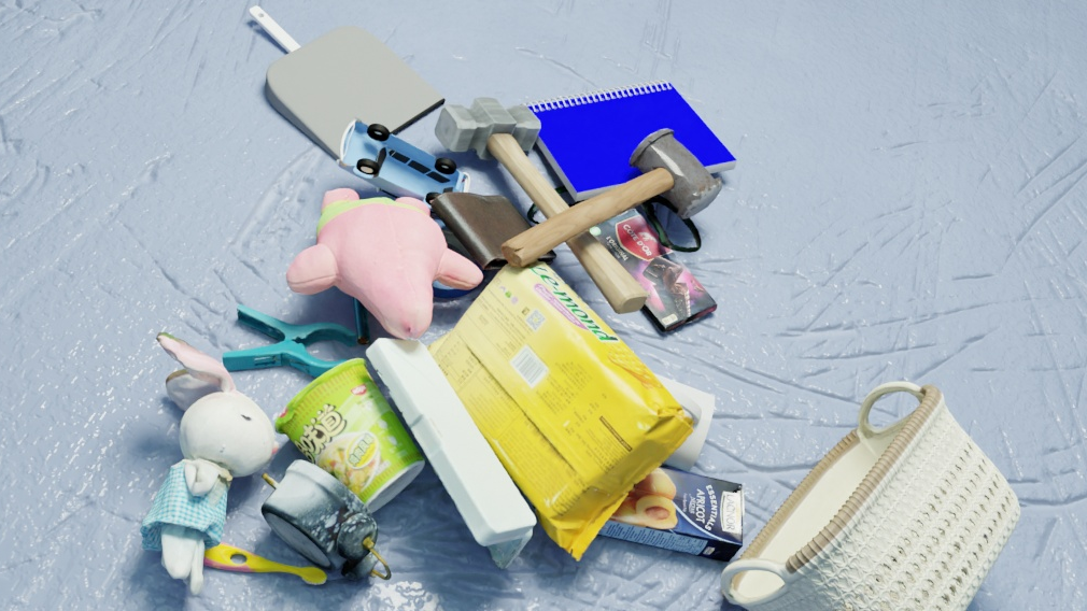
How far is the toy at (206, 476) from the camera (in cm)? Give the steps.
Edge pixels: (217, 360), (196, 594)
Real size ≈ 19.3 cm
Size in the image = √((217 - 196)² + (594 - 360)²) = 235 px
Focal length ≈ 990 px
Distance = focal length × real size / size in the image = 990 × 19.3 / 235 = 81.3 cm
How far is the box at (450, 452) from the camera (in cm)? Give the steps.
Edge pixels: (383, 339), (517, 557)
Real size ≈ 21.8 cm
Size in the image = √((517 - 383)² + (557 - 339)²) = 256 px
Distance = focal length × real size / size in the image = 990 × 21.8 / 256 = 84.3 cm
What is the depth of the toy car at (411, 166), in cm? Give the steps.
Edge pixels: (343, 131), (466, 191)
Real size ≈ 14.5 cm
Size in the image = √((466 - 343)² + (191 - 131)²) = 137 px
Distance = focal length × real size / size in the image = 990 × 14.5 / 137 = 104.8 cm
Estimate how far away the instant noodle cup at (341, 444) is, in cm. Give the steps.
Edge pixels: (309, 383), (409, 483)
Real size ≈ 12.4 cm
Size in the image = √((409 - 309)² + (483 - 383)²) = 141 px
Distance = focal length × real size / size in the image = 990 × 12.4 / 141 = 87.1 cm
